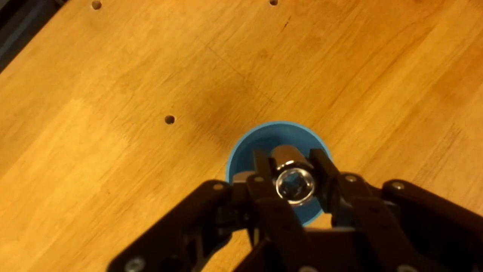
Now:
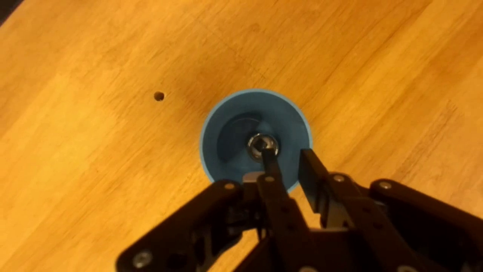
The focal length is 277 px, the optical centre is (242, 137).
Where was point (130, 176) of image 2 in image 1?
[140, 197]
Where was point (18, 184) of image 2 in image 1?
[31, 205]
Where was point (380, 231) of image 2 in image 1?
on the gripper
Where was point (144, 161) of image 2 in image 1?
[154, 182]
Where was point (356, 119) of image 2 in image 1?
[362, 142]
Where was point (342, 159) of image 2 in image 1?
hidden
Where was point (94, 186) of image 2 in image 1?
[105, 208]
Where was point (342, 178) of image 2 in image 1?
on the gripper
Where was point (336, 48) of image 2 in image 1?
[341, 73]
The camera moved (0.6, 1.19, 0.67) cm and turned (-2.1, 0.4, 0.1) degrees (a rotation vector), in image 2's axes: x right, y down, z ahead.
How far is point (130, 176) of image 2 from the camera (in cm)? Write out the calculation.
Match in image 1: (140, 197)
Lens distortion: small
Corrected for the turn = (140, 197) rotated by (2.1, -0.4, -0.1) degrees = (139, 187)
Disparity in y = 187 - 176 = 11 px
Pixels from centre = 187 - 137 = 50 px
Depth = (focal length * move down - pixels from centre * move ahead) / disparity = (277 * 1.19 - 50 * 0.67) / 11 = (329.63 - 33.5) / 11 = 296.13 / 11 = 26.9 cm
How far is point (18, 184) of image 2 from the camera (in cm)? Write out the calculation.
Match in image 1: (31, 205)
Lens distortion: small
Corrected for the turn = (31, 205) rotated by (2.1, -0.4, -0.1) degrees = (30, 195)
Disparity in x = 30 - 18 = 12 px
Pixels from centre = 30 - 242 = -212 px
Depth = (focal length * move right - pixels from centre * move ahead) / disparity = (277 * 0.6 - (-212) * 0.67) / 12 = (166.2 - (-142.04)) / 12 = 308.24 / 12 = 25.7 cm
